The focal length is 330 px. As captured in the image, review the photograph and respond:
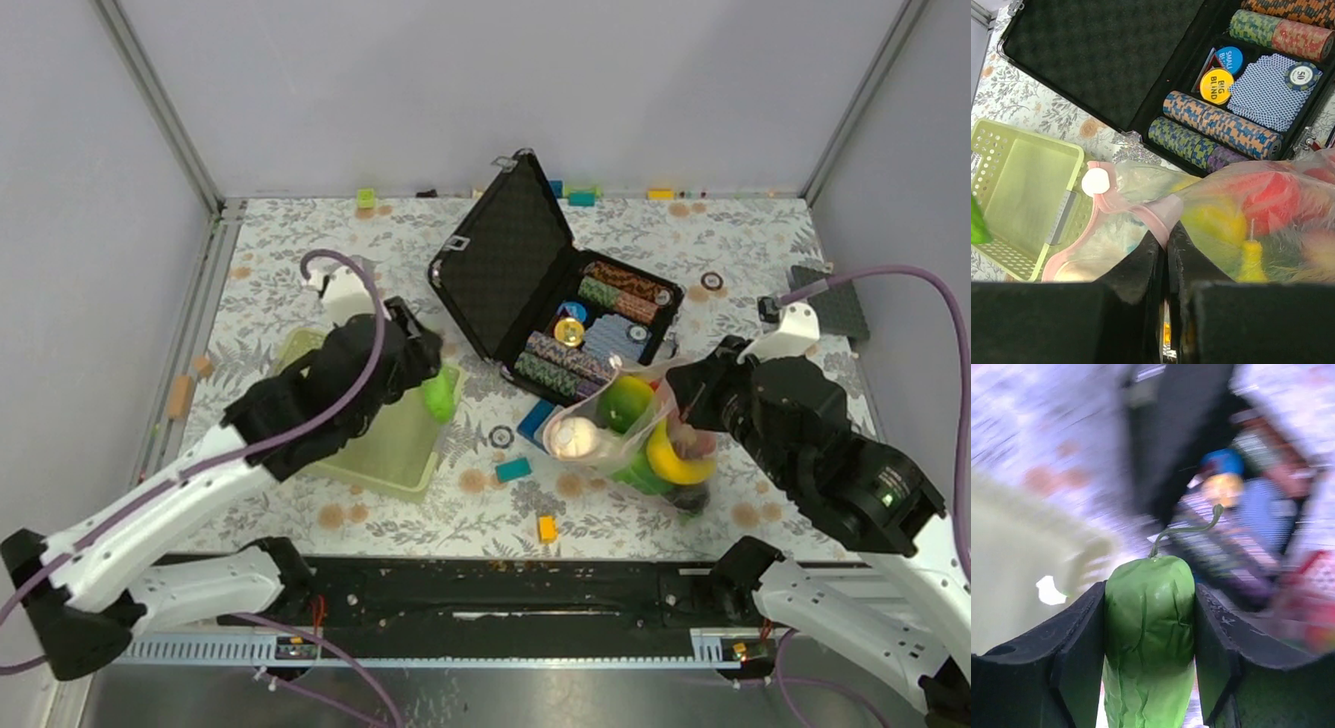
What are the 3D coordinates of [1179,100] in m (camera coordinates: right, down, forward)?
(0.037, -0.114, 0.459)

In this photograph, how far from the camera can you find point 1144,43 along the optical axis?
47.4 cm

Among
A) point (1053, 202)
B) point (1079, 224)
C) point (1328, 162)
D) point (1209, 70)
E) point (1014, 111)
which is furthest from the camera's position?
point (1014, 111)

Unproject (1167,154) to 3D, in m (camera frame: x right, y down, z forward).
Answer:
(0.021, -0.039, 0.469)

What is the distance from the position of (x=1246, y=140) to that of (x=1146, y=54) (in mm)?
201

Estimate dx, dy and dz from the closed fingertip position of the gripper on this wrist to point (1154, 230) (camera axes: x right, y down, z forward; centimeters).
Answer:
(-0.6, -0.2, -2.5)

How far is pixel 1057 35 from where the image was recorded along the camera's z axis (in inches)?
16.73

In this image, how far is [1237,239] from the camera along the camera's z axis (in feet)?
0.652

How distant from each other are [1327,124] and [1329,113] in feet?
0.051

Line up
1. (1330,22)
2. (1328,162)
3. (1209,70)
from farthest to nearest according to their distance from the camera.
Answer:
(1209,70)
(1330,22)
(1328,162)

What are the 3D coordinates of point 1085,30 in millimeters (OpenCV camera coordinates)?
(-89, -200, 437)

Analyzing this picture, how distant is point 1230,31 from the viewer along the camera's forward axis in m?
0.463

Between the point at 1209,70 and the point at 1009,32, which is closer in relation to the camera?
the point at 1009,32

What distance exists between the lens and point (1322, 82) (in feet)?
1.228

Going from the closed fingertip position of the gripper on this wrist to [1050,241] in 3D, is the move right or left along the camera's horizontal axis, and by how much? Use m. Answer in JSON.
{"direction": "left", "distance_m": 0.148}

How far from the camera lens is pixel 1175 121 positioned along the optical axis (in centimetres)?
47.6

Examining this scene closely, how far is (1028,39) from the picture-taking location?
41.1 cm

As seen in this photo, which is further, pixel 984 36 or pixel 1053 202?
pixel 984 36

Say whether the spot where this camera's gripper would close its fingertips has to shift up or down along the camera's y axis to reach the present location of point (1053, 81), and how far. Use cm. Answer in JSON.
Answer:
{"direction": "up", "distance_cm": 15.2}

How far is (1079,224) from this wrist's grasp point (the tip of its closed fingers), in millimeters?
384

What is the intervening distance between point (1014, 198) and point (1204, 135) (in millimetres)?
403

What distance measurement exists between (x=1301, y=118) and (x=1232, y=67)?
0.143 m

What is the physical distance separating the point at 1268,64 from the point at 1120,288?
1.412ft

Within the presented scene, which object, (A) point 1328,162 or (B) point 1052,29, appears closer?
(A) point 1328,162

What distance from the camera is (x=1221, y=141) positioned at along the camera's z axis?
430mm

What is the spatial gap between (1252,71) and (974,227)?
1.258 feet

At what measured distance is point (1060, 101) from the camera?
2.146 ft
